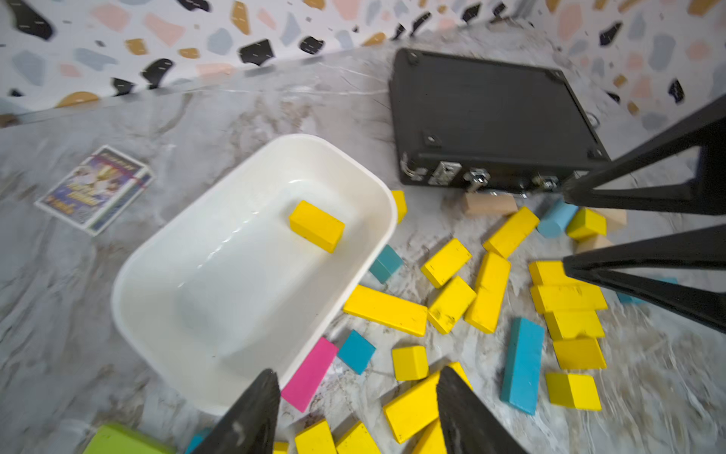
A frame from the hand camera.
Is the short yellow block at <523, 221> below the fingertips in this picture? No.
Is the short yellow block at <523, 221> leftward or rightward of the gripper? Right.
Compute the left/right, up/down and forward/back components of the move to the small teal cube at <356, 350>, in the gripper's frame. Left by 0.2 cm, down by 12.1 cm, forward by 11.6 cm.
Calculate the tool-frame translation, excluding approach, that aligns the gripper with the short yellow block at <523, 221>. Right by 22.6 cm, down by 5.3 cm.
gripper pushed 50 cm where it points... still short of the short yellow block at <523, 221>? No.
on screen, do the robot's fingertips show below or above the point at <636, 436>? Above.
